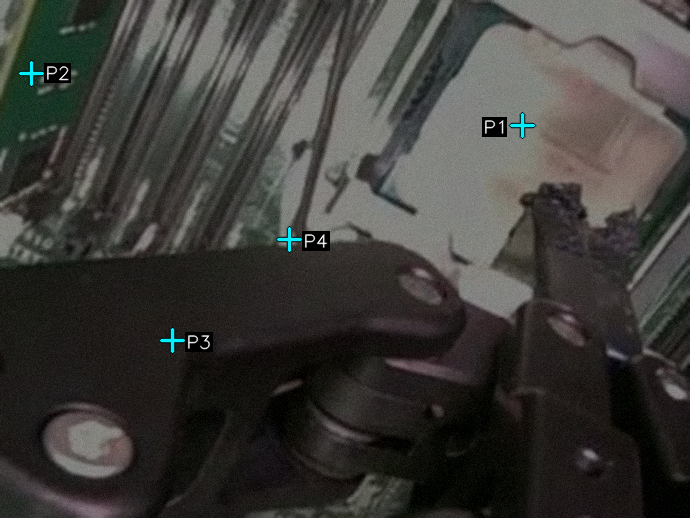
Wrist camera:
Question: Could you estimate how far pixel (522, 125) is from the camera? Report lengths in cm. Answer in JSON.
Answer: {"estimate_cm": 17.7}

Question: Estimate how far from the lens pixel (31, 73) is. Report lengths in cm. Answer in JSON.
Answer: {"estimate_cm": 16.5}

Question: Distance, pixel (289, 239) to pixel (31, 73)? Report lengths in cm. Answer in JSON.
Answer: {"estimate_cm": 5.8}

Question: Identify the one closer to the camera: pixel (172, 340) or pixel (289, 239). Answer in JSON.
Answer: {"estimate": "pixel (172, 340)"}

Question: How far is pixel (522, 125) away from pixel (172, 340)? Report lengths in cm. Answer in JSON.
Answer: {"estimate_cm": 10.6}

